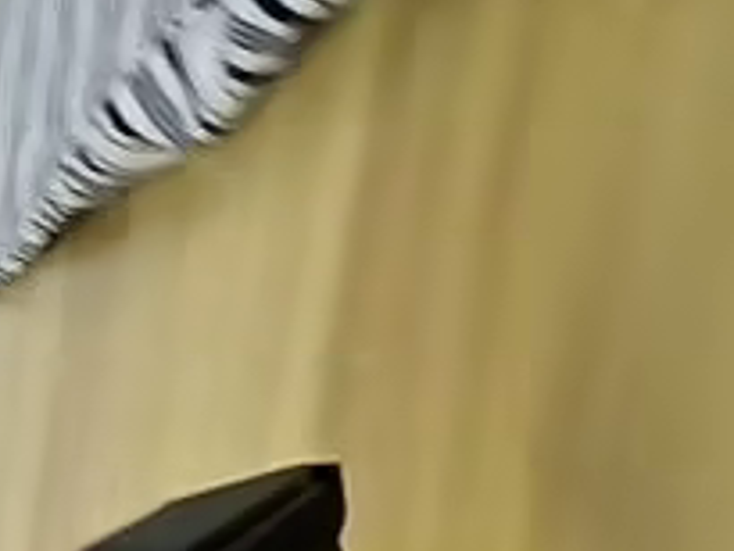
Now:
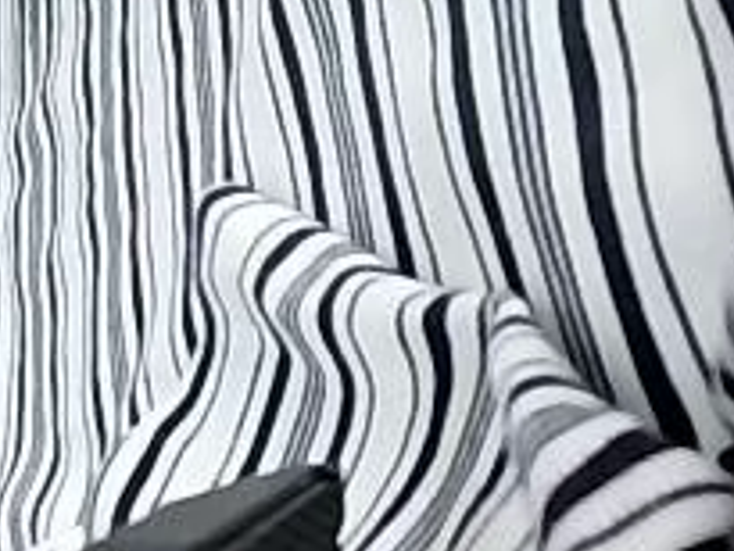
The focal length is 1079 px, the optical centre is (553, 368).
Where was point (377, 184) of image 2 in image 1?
out of view
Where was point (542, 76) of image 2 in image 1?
out of view
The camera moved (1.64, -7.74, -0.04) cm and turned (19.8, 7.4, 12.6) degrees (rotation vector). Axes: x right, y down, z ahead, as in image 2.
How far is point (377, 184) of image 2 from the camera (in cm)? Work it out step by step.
Match in image 1: out of view, so can't triangulate
Depth by eye ≈ 14.5 cm
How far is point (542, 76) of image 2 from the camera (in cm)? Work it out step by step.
Match in image 1: out of view, so can't triangulate
Depth by eye ≈ 12.3 cm
